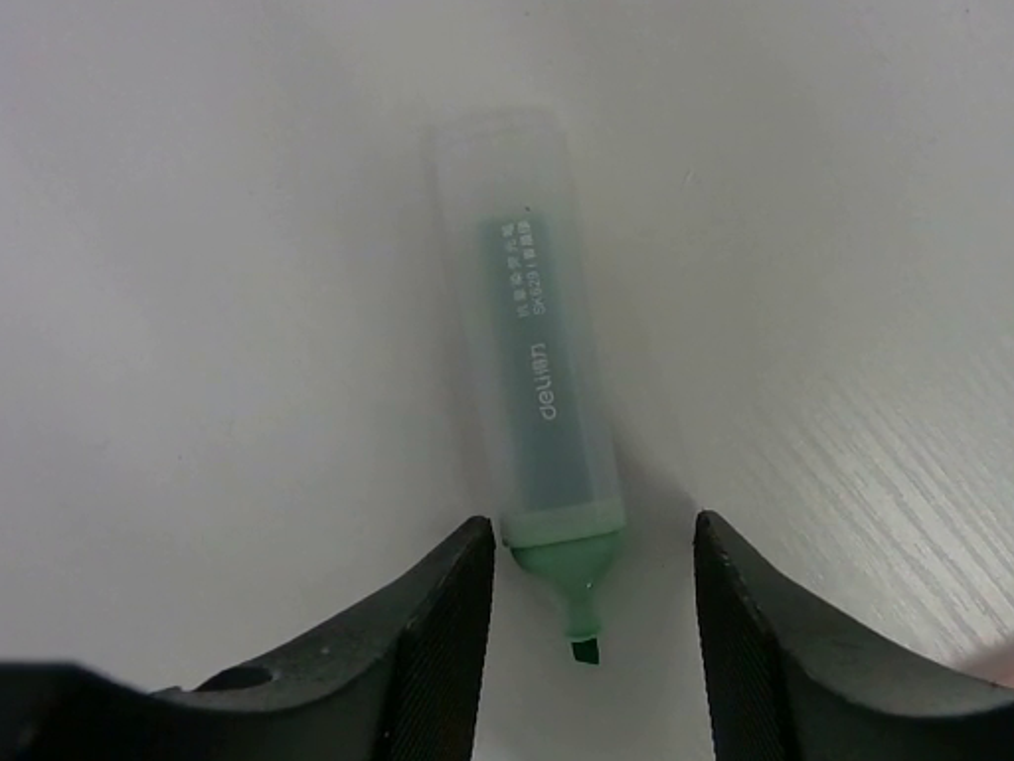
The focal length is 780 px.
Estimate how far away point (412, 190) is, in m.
0.147
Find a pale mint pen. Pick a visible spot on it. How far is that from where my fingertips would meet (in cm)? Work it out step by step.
Where the fingertips would meet: at (587, 531), depth: about 14.9 cm
Pale mint pen: at (503, 178), depth: about 14.7 cm
Forward = object depth - fingertip depth = 14.7 - 14.9 = -0.2 cm
Right of the fingertips: about -1.6 cm
Down from the fingertips: about -6.7 cm
Distance = sqrt(forward^2 + right^2 + down^2) = sqrt((-0.2)^2 + (-1.6)^2 + (-6.7)^2) = 6.9 cm
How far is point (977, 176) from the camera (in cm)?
14.3
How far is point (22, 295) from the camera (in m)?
0.152
